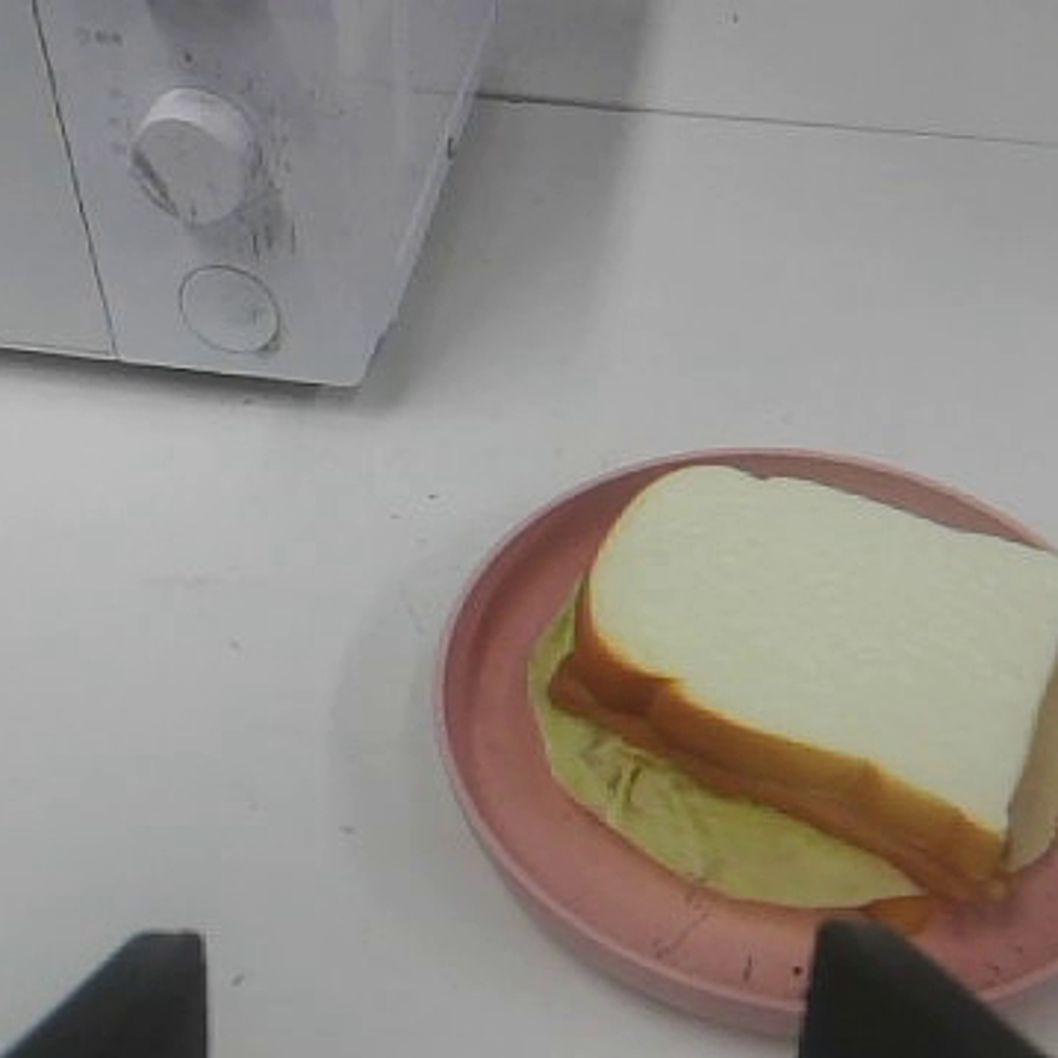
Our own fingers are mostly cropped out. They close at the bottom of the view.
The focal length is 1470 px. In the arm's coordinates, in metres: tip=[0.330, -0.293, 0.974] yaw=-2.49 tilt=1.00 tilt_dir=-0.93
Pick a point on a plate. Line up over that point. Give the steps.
Plate: at (505, 741)
Spot straight below the gripper: below the image
Offset right in the image ~ 0.011 m
Offset up in the image ~ 0.187 m
Image right, in the arm's axes = (cos(yaw), sin(yaw)) = (cos(-2.49), sin(-2.49)) = (-0.795, -0.606)
Image up, in the arm's axes = (-sin(yaw), cos(yaw)) = (0.606, -0.795)
Move = offset right * image right + offset up * image up = 0.011 * (-0.795, -0.606) + 0.187 * (0.606, -0.795) = (0.105, -0.155) m
New position = tip + move = (0.330, -0.293) + (0.105, -0.155) = (0.435, -0.448) m
Distance to move = sqrt(0.105**2 + (-0.155)**2) = 0.187 m
Lined up already (within 0.02 m)? 0.187 >= 0.02, so no
